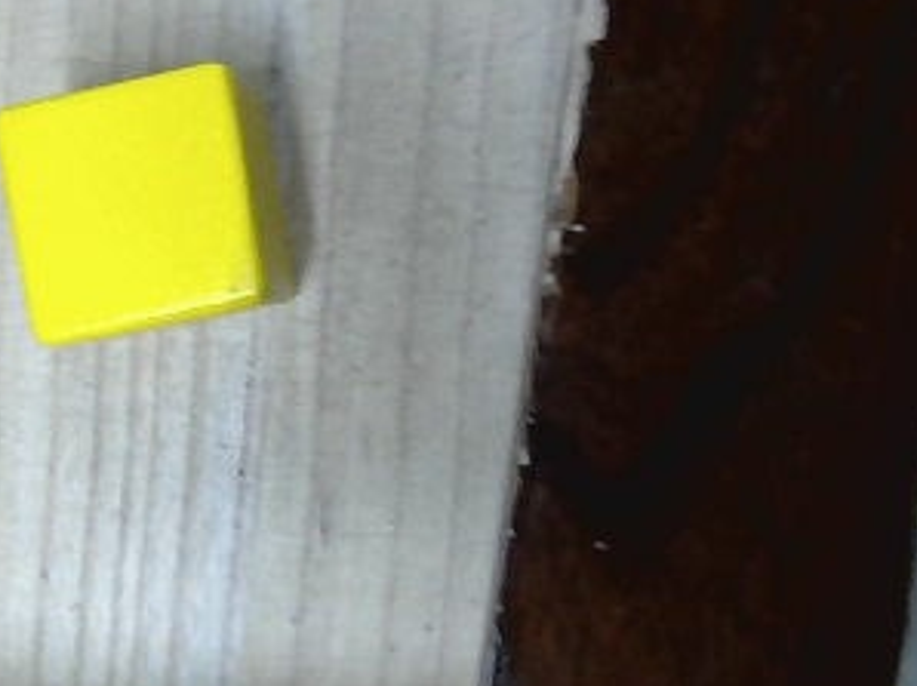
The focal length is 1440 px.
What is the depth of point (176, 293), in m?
0.285
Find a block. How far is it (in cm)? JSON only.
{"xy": [136, 183], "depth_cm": 28.4}
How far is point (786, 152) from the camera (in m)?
0.240
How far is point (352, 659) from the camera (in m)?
0.341
